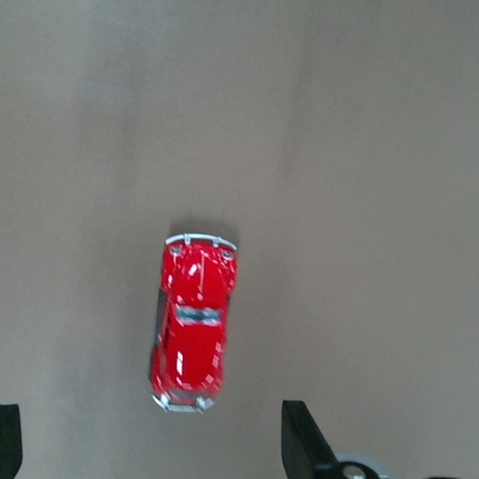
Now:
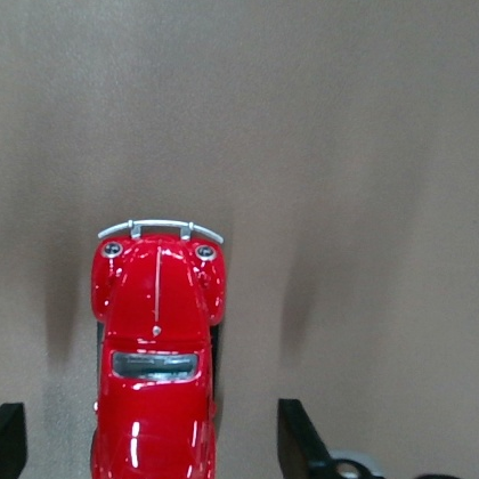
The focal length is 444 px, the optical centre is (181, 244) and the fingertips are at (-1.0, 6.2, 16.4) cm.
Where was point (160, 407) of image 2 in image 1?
[199, 337]
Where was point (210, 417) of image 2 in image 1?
[223, 348]
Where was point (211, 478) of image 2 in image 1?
[220, 385]
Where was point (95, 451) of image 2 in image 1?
[155, 364]
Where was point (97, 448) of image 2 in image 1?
[158, 362]
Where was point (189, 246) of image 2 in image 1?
[218, 251]
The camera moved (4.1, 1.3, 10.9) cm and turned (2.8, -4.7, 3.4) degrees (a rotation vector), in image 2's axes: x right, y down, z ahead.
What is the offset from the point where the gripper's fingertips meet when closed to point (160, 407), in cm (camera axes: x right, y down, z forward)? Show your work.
Match in image 1: (199, 337)
Lens distortion: small
With the camera's turn undone = (199, 337) rotated by (-2.8, 4.7, -3.4) degrees = (242, 358)
Disparity in x = 242 - 160 = 82 px
Pixels from centre = 242 - 181 = 61 px
Depth = (focal length × move right - pixels from centre × move ahead) / disparity = (444 × 4.1 - 61 × 10.9) / 82 = (1820.4 - 664.9) / 82 = 1155.5 / 82 = 14.1 cm
Right of the camera = (x - centre x) × depth / focal length = (160 - 181) × 14.1 / 444 = -0.7 cm
Down from the camera = (y - centre y) × depth / focal length = (407 - 244) × 14.1 / 444 = 5.2 cm
From the fingertips = (right, down, depth) - fingertips = (-0.7, 5.2, 14.1) - (-1.0, 6.2, 16.4) = (0.3, -1.0, -2.3) cm
Between the fingers? maybe
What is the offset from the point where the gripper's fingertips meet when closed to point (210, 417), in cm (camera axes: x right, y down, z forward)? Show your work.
Match in image 1: (223, 348)
Lens distortion: small
With the camera's turn undone = (223, 348) rotated by (-2.8, 4.7, -3.4) degrees = (268, 369)
Disparity in x = 268 - 210 = 58 px
Pixels from centre = 268 - 181 = 87 px
Depth = (focal length × move right - pixels from centre × move ahead) / disparity = (444 × 4.1 - 87 × 10.9) / 58 = (1820.4 - 948.3) / 58 = 872.1 / 58 = 15.0 cm
Right of the camera = (x - centre x) × depth / focal length = (210 - 181) × 15.0 / 444 = 1.0 cm
Down from the camera = (y - centre y) × depth / focal length = (417 - 244) × 15.0 / 444 = 5.8 cm
From the fingertips = (right, down, depth) - fingertips = (1.0, 5.8, 15.0) - (-1.0, 6.2, 16.4) = (2.0, -0.4, -1.4) cm
Between the fingers? maybe
